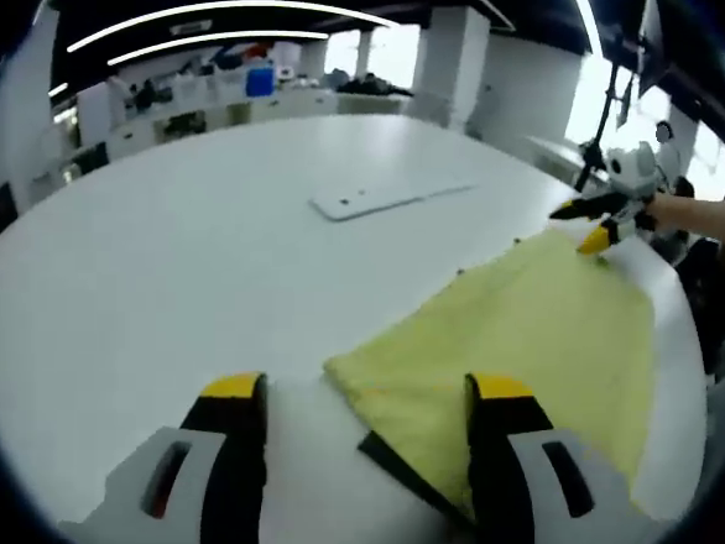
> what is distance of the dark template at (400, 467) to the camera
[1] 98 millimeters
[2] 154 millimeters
1
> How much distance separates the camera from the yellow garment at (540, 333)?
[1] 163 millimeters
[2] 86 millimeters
1
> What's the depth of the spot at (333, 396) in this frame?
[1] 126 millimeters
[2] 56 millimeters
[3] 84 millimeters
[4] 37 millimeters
1
